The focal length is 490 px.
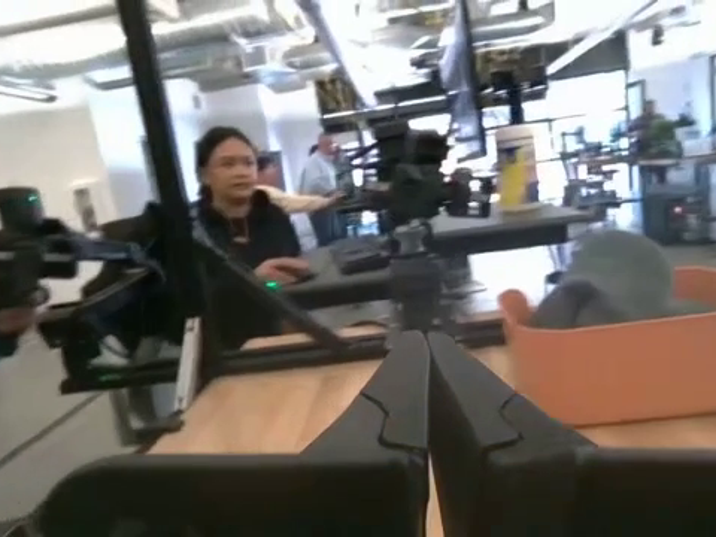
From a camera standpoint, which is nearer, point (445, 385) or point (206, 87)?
point (445, 385)

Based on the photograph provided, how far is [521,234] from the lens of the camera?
1064 millimetres

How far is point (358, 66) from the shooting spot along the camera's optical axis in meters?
5.115

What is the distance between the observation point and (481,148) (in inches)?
43.66

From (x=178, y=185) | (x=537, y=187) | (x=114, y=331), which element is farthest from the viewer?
(x=537, y=187)

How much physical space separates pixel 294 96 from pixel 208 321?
4809 millimetres

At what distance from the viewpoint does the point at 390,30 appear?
508.1cm

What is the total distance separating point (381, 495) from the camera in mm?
35

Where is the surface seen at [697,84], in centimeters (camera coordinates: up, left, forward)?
(175.9, -324.1, 445.1)

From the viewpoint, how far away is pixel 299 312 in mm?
805

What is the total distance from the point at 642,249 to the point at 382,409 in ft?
1.931

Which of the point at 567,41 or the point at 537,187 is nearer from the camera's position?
the point at 537,187

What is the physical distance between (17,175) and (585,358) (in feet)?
16.867

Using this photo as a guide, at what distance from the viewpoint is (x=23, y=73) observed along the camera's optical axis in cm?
435.5

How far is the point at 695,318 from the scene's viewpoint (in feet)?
1.483

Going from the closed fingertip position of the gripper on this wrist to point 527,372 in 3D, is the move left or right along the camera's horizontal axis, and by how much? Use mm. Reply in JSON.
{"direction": "right", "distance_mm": 169}

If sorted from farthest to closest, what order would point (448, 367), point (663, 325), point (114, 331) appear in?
point (114, 331), point (663, 325), point (448, 367)

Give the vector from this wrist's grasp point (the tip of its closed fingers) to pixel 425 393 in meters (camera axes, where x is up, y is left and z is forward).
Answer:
(0.000, 0.005, -0.033)

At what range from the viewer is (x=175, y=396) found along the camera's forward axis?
2.493 ft

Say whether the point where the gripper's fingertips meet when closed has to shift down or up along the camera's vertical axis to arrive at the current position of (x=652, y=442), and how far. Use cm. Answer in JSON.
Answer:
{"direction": "down", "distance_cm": 15.5}

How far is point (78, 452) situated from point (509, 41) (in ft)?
16.387

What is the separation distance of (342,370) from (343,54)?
4640 millimetres

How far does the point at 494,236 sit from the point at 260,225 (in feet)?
2.550

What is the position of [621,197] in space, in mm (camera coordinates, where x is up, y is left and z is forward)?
(706, -2628, 4702)

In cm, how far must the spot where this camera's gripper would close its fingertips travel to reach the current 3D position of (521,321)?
57.6

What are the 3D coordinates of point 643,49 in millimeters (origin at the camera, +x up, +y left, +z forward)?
(2181, -2852, 4681)

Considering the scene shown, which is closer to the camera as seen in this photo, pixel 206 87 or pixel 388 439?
pixel 388 439
